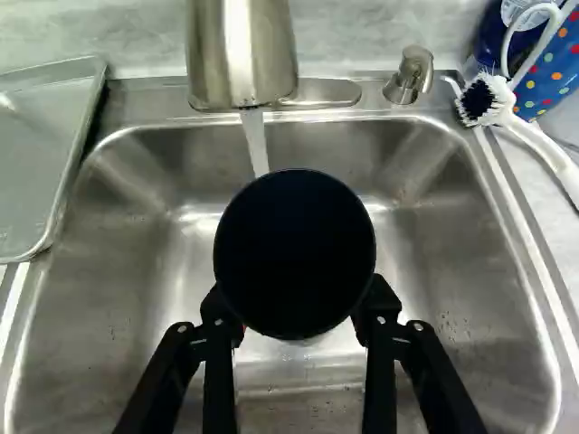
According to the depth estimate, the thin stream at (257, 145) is 131 millimeters from the camera.
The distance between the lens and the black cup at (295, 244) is 161 millimeters.
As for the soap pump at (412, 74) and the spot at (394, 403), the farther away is the soap pump at (412, 74).
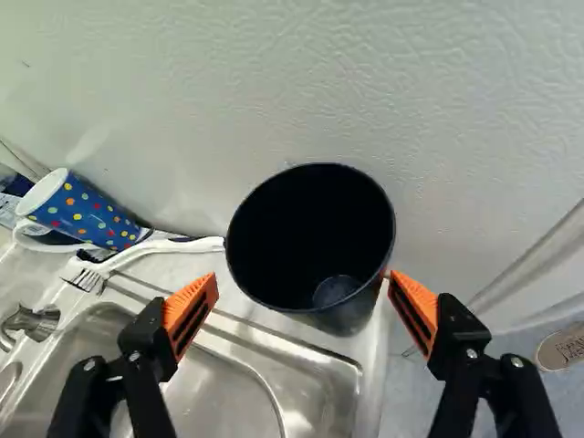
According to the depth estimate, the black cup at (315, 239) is 183 millimeters from the camera.
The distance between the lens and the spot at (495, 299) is 207 millimeters.
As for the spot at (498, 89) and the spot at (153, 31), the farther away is the spot at (153, 31).
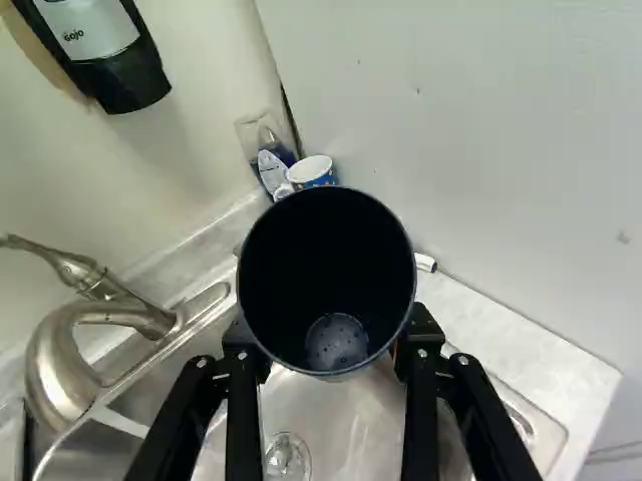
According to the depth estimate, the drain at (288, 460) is 444 millimeters from the camera.
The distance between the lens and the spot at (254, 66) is 433 millimeters.
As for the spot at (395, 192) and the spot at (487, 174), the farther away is the spot at (395, 192).
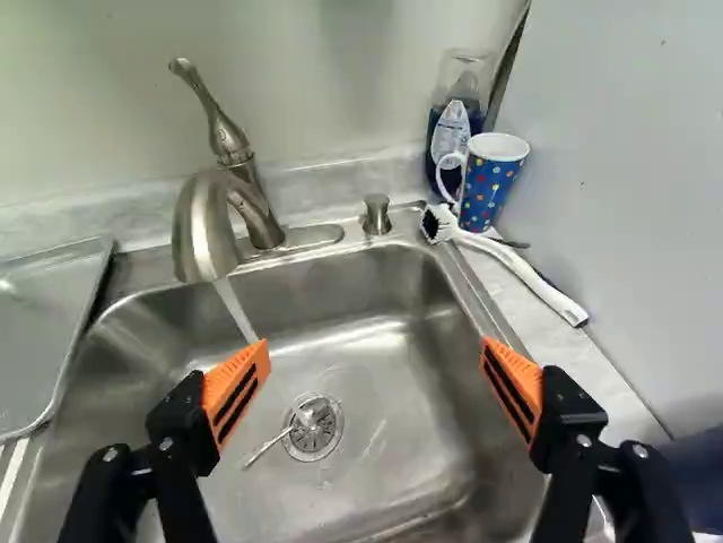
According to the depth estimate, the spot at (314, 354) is 563 millimeters from the camera.
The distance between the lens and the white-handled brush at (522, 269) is 406 millimeters.
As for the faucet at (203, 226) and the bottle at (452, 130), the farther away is the bottle.
